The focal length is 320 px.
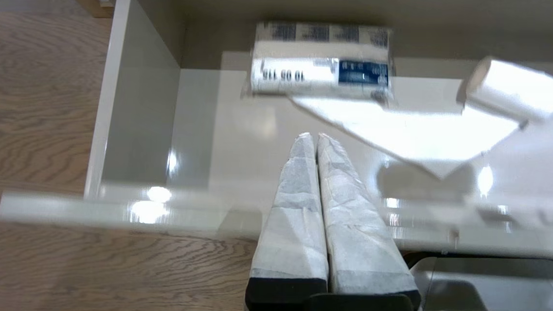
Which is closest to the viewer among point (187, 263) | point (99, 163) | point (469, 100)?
point (99, 163)

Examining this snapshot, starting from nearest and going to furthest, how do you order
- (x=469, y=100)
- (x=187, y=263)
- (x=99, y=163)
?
(x=99, y=163), (x=469, y=100), (x=187, y=263)

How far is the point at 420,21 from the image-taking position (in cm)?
43.4

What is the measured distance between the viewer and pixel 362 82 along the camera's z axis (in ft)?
1.404

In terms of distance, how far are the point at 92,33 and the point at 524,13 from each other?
1033mm

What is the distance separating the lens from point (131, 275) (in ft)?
2.655

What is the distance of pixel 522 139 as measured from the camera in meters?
0.435

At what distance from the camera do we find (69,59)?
945 mm

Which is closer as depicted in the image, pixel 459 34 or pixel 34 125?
pixel 459 34

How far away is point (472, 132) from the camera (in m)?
0.440

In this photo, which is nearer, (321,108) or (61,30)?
(321,108)

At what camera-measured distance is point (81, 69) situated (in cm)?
93.6

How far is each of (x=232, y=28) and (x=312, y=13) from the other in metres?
0.123

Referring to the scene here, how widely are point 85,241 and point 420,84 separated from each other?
85.7 centimetres

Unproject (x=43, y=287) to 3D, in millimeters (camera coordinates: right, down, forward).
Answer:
(-586, 332, 819)

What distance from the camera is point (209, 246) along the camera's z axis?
81.1 centimetres

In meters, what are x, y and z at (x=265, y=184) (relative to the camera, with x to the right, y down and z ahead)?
(-0.014, 0.040, 0.444)

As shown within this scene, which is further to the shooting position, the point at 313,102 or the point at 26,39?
the point at 26,39

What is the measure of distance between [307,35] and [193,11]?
16.4cm

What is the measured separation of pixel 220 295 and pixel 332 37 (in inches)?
25.56

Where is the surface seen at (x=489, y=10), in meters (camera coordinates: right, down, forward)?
(0.271, -0.184, 0.401)

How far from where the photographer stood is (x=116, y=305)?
2.614ft

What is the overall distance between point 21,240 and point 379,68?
0.964 m
